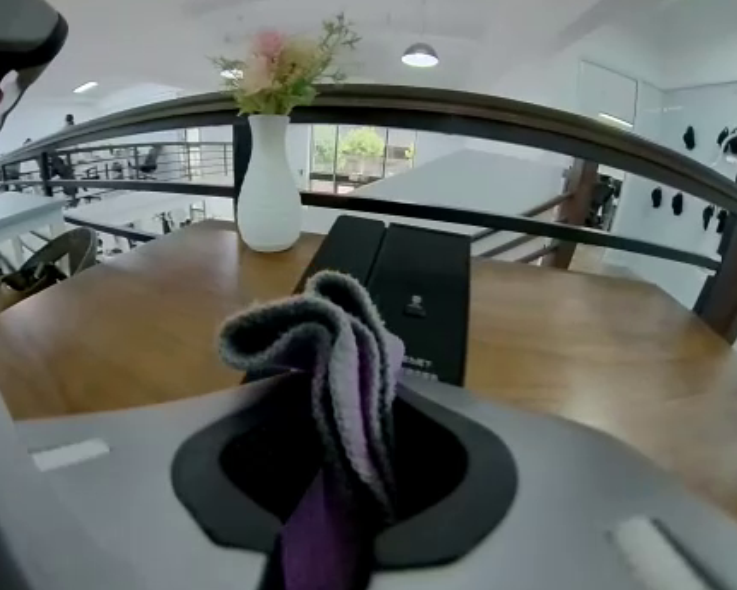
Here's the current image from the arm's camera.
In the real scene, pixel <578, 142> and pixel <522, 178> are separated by 1.60 metres, point to point.
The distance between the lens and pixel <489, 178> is 1.74 metres.
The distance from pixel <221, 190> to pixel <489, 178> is 1.87 metres.
